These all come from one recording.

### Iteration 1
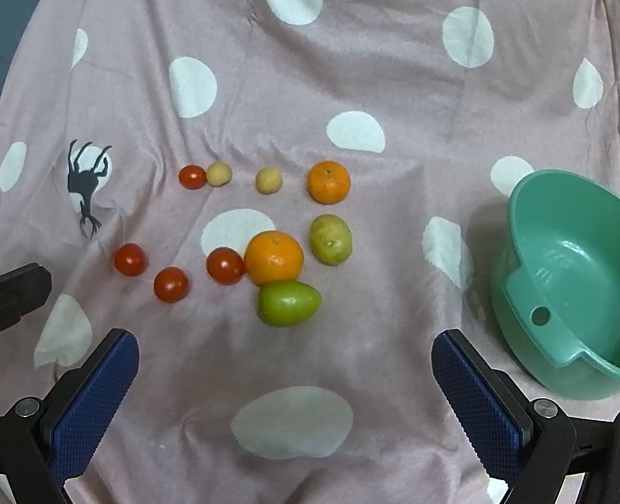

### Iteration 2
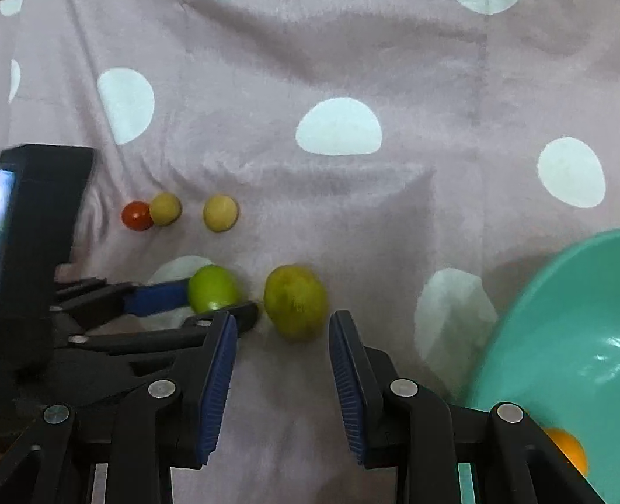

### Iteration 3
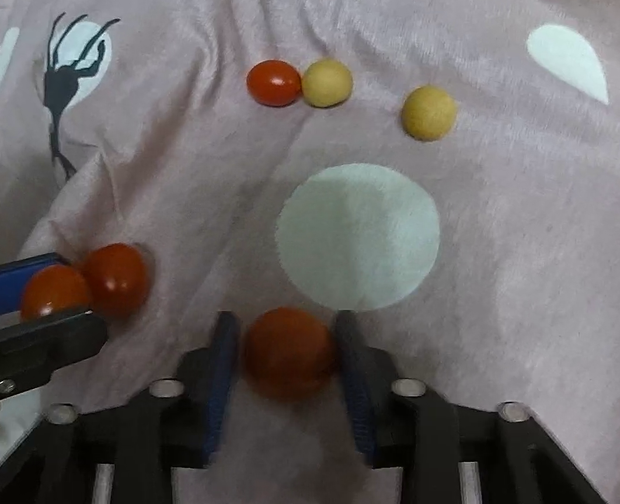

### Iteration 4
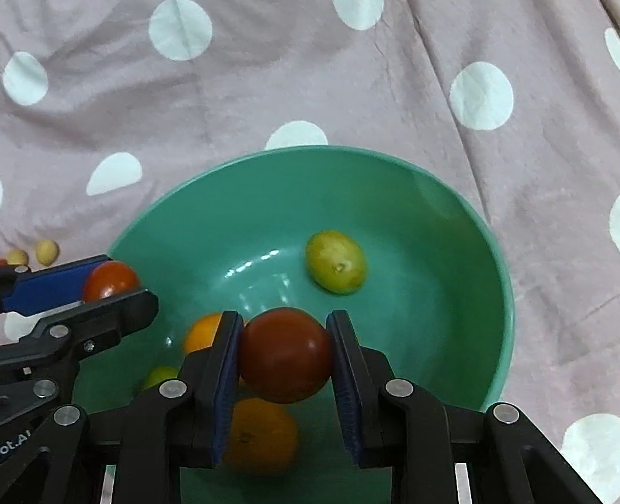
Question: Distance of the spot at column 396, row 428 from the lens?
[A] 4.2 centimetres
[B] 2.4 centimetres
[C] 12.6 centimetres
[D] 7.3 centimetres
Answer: D

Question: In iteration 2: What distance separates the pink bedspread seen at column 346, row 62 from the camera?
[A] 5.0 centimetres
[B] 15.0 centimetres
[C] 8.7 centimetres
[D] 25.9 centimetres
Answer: D

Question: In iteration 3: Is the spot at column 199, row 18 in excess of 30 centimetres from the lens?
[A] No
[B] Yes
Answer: A

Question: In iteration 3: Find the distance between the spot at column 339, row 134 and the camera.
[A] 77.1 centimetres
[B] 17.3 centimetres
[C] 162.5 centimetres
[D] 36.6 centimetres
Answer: B

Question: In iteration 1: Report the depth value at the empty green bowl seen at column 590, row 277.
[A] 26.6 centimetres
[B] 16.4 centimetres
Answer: A

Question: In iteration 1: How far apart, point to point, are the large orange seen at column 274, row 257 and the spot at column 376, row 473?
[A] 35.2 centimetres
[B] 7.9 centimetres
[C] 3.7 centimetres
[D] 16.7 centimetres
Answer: D

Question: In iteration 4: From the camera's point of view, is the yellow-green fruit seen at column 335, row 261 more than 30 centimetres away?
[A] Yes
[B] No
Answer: B

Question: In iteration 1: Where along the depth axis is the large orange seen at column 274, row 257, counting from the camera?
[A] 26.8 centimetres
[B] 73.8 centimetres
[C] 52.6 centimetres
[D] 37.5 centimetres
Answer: A

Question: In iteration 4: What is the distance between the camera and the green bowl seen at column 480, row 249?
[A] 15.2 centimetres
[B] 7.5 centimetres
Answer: A

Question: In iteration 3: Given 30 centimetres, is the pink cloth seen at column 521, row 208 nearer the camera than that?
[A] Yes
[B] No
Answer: A

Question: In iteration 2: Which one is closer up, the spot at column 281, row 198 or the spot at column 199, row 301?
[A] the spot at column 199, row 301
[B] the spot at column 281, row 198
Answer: A

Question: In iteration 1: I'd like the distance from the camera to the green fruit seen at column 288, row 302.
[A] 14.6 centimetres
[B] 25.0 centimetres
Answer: B

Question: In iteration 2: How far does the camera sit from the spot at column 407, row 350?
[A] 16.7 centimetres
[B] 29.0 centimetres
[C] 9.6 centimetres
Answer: A

